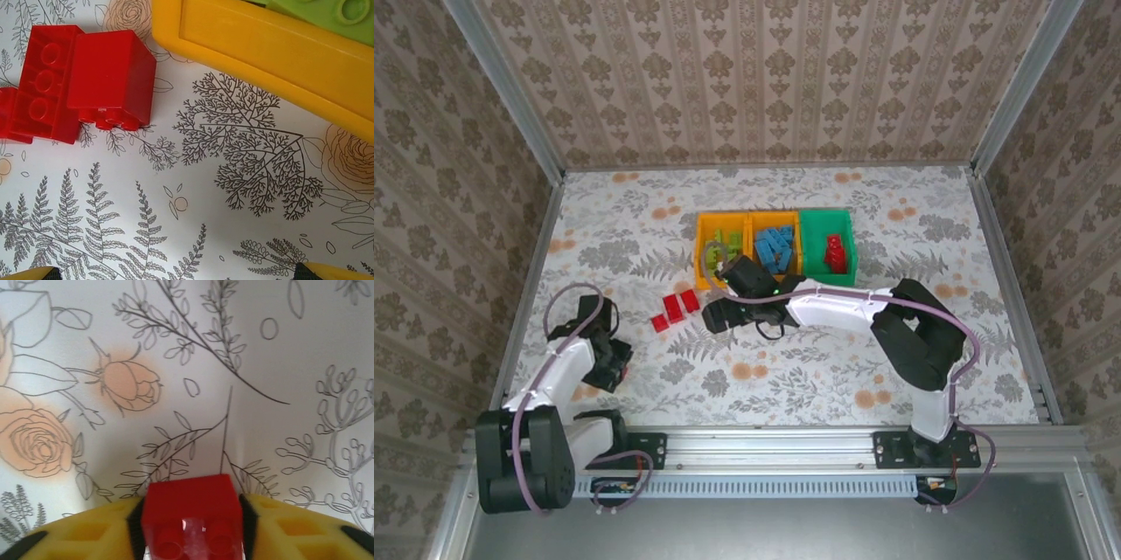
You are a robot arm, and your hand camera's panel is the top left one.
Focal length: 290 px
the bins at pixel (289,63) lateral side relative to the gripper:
right
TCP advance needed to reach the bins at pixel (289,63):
4.0 cm
